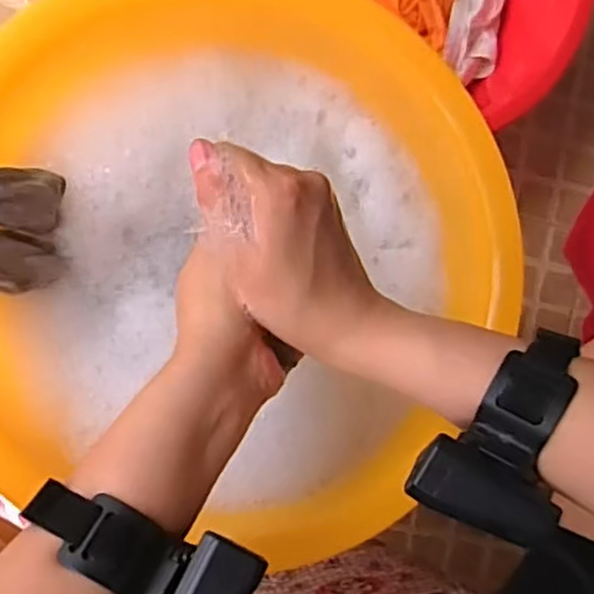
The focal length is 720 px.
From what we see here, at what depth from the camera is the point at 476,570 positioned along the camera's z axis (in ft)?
2.648

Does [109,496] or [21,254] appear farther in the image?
[21,254]

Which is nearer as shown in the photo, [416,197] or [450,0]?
[416,197]

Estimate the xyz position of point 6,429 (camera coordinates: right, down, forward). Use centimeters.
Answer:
(-18.4, 8.5, 44.7)

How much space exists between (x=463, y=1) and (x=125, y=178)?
51.7 centimetres

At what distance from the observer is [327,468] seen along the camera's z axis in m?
0.514

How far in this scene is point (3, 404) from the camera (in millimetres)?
455

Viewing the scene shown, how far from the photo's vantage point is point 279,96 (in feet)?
1.750

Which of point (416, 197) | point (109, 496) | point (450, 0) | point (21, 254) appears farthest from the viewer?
point (450, 0)

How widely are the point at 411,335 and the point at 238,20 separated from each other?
25.6 cm

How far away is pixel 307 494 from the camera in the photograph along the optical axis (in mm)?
510

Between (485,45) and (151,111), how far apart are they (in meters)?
0.492

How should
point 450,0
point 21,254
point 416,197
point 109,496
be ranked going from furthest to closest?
point 450,0 → point 416,197 → point 21,254 → point 109,496

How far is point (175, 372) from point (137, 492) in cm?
6.1

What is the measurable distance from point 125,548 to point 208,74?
1.089ft

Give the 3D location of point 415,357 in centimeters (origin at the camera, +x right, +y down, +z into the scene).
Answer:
(5.8, 3.1, 35.3)

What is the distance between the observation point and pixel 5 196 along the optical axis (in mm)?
454

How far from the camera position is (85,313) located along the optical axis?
50.3 cm

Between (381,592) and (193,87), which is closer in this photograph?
(193,87)

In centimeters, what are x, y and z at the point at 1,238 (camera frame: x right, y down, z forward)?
(-18.8, -3.5, 46.3)

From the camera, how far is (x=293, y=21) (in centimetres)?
49.0

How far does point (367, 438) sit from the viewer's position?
51.8 cm

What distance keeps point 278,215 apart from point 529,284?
0.606m
